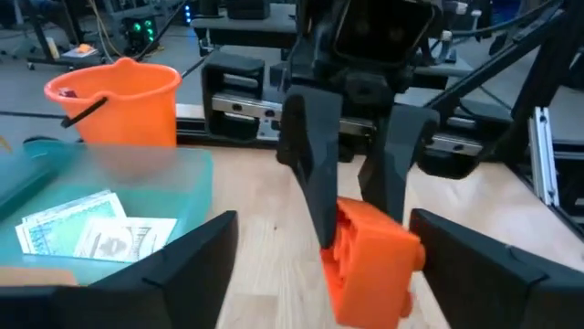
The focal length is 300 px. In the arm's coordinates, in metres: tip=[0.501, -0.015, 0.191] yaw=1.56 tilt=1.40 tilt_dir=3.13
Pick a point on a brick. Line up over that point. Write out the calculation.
Brick: at (370, 260)
Going straight down, the gripper lands at: (317, 259)
Gap right in the image: about 0.013 m
Gap up in the image: about -0.024 m
Image right, in the arm's axes = (cos(yaw), sin(yaw)) = (cos(1.56), sin(1.56)) = (0.011, 1.000)
Image up, in the arm's axes = (-sin(yaw), cos(yaw)) = (-1.000, 0.011)
Move = gap right * image right + gap up * image up = 0.013 * (0.011, 1.000) + (-0.024) * (-1.000, 0.011) = (0.024, 0.013) m
New position = tip + move = (0.501, -0.015) + (0.024, 0.013) = (0.525, -0.002) m
Distance to move = sqrt(0.024^2 + 0.013^2) = 0.027 m
Lined up before the move (within 0.02 m)? 0.027 >= 0.02, so no
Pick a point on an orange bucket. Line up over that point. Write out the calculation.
Orange bucket: at (115, 100)
Going straight down, the gripper lands at: (317, 259)
Gap right in the image: about -0.225 m
Gap up in the image: about 0.260 m
Image right, in the arm's axes = (cos(yaw), sin(yaw)) = (cos(1.56), sin(1.56)) = (0.011, 1.000)
Image up, in the arm's axes = (-sin(yaw), cos(yaw)) = (-1.000, 0.011)
Move = gap right * image right + gap up * image up = -0.225 * (0.011, 1.000) + 0.260 * (-1.000, 0.011) = (-0.262, -0.222) m
New position = tip + move = (0.501, -0.015) + (-0.262, -0.222) = (0.239, -0.237) m
Distance to move = sqrt((-0.262)^2 + (-0.222)^2) = 0.343 m
Lined up before the move (within 0.02 m)? 0.343 >= 0.02, so no
